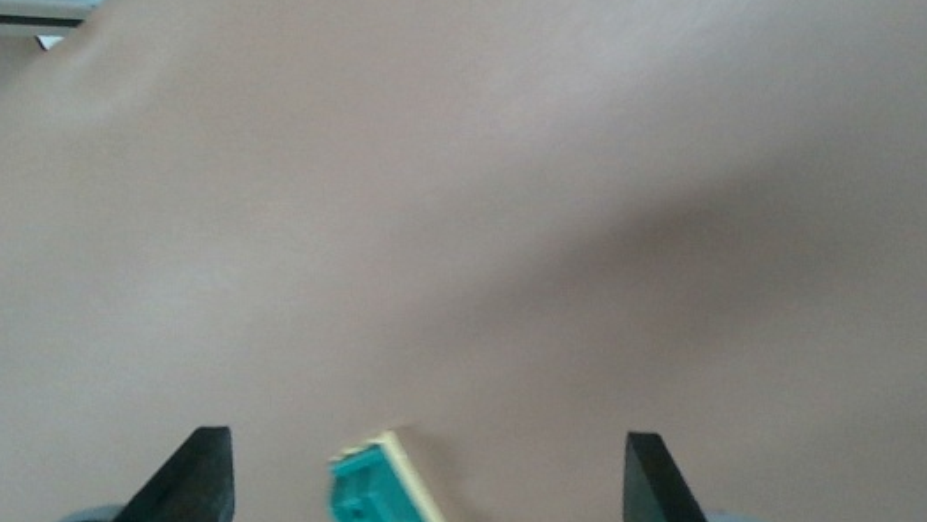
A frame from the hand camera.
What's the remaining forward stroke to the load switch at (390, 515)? Approximately 26.1 cm.
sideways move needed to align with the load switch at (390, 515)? From here, 4.5 cm to the left.
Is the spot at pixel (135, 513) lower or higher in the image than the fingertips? The spot at pixel (135, 513) is lower in the image.
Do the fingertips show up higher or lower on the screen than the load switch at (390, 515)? In the frame, the fingertips appear higher than the load switch at (390, 515).
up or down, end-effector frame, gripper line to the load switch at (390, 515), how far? Just 17.7 cm down.
